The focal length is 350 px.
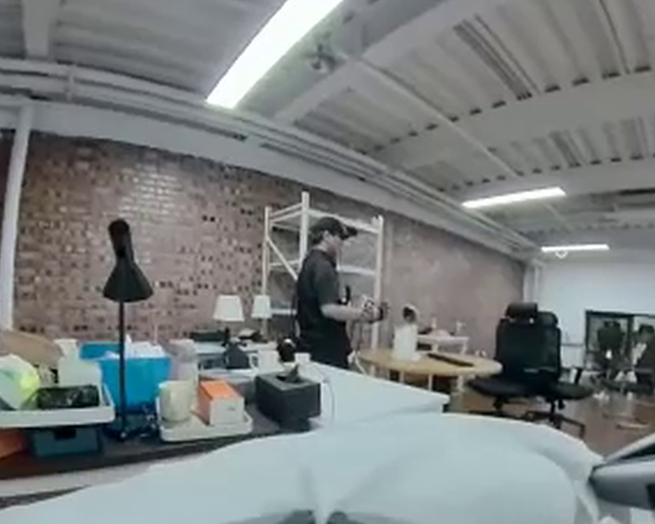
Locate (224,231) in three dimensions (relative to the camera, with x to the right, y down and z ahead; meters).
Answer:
(-0.923, -0.291, 3.142)

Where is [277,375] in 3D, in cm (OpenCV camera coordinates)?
(-15.0, 34.0, 101.0)

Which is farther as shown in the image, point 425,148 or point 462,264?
point 462,264

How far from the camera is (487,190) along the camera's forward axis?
15.965ft

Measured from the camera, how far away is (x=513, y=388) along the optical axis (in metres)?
2.739

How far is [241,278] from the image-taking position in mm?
3187

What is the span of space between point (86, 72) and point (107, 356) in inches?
84.05

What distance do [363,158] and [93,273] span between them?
8.829ft

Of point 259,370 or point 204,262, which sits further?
point 204,262

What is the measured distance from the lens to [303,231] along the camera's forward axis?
9.415 ft

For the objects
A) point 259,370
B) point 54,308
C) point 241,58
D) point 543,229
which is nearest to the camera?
point 259,370

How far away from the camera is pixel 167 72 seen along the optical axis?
8.852 feet

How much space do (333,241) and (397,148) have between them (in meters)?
2.316

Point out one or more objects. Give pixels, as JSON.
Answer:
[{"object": "pillowcase", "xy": [483, 488]}]

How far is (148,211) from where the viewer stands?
2.730 metres

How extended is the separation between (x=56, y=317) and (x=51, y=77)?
172.5cm

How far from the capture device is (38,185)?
2.207 m

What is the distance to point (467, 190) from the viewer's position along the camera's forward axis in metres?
5.119
